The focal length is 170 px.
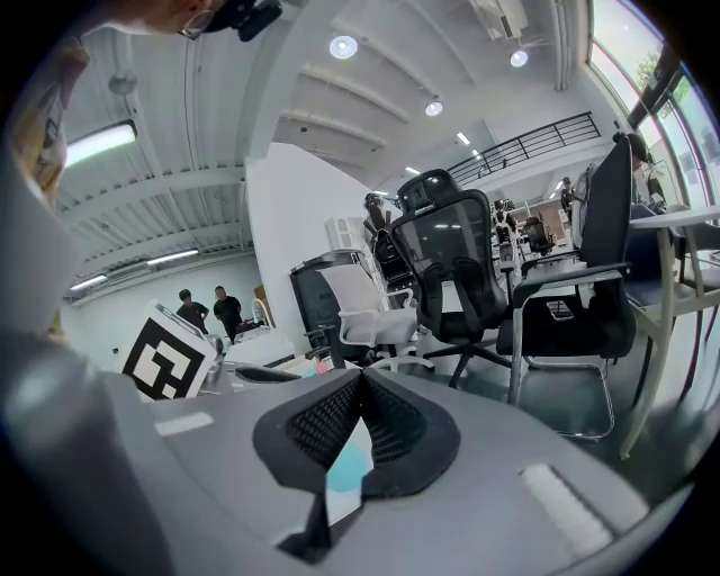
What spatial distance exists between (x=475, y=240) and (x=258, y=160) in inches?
81.65

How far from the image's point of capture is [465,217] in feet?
2.021

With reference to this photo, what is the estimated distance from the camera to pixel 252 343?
1161 mm

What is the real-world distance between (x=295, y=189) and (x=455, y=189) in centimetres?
260.5

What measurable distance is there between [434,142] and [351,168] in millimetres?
3041

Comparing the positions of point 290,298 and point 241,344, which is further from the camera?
point 290,298

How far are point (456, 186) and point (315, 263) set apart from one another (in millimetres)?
1091

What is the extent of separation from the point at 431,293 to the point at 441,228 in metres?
0.338

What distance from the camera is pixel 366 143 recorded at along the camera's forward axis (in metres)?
4.943

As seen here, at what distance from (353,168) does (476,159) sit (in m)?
4.182

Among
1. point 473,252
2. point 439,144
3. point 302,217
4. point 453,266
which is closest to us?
point 473,252

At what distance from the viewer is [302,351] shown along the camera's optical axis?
1.515 metres

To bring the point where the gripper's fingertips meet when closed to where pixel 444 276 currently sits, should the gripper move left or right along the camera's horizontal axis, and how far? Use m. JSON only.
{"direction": "right", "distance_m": 0.407}

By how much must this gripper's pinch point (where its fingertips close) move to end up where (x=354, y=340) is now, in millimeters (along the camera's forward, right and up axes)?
(927, -38, -289)

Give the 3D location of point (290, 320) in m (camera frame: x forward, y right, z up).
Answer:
(1.501, -0.666, -0.321)

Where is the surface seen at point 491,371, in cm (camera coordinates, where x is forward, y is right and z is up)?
(84.7, 80.9, -54.0)

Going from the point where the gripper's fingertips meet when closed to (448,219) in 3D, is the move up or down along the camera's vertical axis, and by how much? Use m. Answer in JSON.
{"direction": "up", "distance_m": 0.337}

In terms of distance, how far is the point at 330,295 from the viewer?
130.7 centimetres

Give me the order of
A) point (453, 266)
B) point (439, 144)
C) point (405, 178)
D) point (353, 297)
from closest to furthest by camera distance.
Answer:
point (453, 266), point (353, 297), point (439, 144), point (405, 178)

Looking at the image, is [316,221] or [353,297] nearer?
[353,297]

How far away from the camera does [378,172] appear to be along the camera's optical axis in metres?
5.725

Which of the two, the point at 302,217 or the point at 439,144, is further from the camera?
the point at 439,144

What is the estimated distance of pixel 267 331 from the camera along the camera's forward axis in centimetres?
156.1

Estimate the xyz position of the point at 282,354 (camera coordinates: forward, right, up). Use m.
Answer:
(0.890, -0.457, -0.400)

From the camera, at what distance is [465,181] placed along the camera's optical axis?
405.2 cm

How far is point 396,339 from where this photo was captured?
0.876 meters

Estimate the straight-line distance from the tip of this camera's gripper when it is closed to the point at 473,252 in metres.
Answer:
0.779
